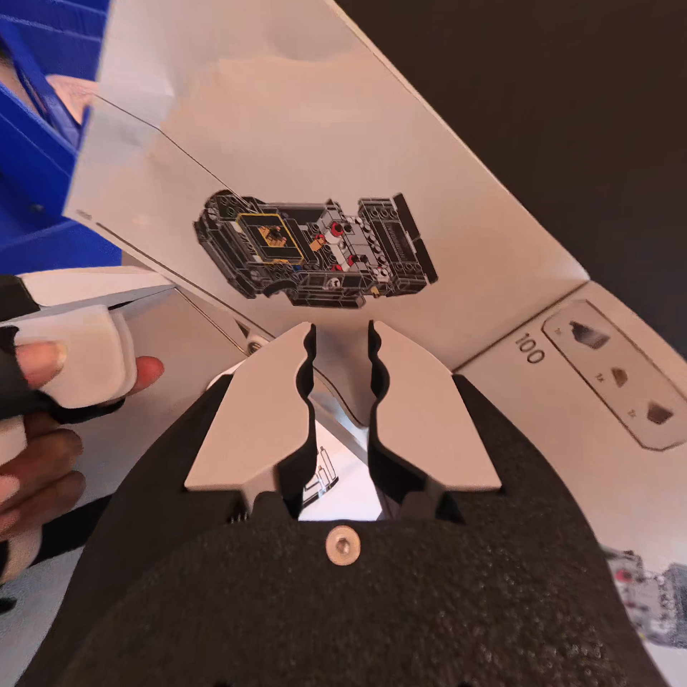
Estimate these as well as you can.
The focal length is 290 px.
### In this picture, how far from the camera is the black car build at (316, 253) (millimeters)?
about 120 mm

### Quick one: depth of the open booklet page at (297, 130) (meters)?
about 0.104 m

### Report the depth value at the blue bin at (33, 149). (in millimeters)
about 241 mm

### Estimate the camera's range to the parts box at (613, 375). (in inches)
about 4.3 in

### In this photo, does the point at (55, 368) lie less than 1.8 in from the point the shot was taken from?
nope

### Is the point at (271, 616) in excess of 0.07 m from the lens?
nope

